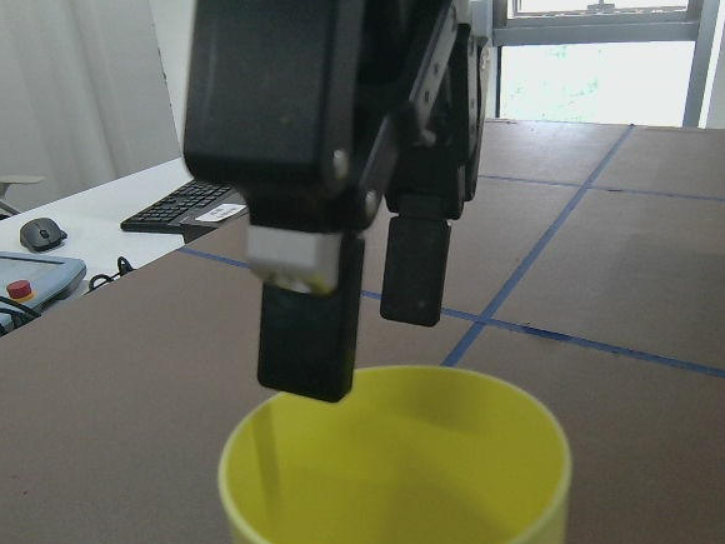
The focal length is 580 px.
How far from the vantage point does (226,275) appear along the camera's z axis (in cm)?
64.2

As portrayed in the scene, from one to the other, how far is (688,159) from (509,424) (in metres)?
0.92

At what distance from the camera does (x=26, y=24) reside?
2013mm

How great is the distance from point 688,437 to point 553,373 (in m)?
0.10

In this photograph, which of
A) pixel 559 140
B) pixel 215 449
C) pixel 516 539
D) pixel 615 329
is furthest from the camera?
pixel 559 140

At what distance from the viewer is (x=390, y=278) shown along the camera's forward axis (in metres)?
0.22

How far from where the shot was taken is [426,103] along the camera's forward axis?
0.453 feet

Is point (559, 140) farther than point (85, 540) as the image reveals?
Yes

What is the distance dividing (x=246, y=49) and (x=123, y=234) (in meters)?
1.00

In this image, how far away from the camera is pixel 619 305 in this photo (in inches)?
20.94

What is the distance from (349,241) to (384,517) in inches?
3.04

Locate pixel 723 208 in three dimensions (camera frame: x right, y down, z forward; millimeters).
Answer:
(450, -79, 727)

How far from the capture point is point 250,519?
5.42 inches

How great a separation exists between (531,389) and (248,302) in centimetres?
29.2

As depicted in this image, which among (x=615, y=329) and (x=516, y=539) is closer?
(x=516, y=539)

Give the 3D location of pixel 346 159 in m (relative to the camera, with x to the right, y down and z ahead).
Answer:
(-0.003, -0.023, 0.117)

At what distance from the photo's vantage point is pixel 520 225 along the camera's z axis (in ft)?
2.35

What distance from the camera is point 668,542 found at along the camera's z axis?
0.31m

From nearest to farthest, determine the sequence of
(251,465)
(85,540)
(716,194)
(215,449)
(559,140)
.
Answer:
(251,465) → (85,540) → (215,449) → (716,194) → (559,140)

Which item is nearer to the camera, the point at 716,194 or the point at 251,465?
the point at 251,465

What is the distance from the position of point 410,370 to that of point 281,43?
0.09 meters

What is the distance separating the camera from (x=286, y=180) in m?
0.11

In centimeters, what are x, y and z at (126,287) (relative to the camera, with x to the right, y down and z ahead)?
(-25.8, 1.6, 63.3)
